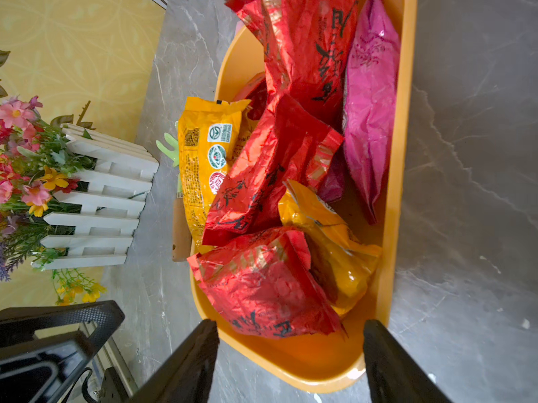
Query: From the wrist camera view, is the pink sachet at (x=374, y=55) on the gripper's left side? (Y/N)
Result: N
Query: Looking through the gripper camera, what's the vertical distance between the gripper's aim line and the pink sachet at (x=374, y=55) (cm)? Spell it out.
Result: Ten centimetres up
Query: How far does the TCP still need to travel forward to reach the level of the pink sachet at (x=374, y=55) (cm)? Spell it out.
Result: Ten centimetres
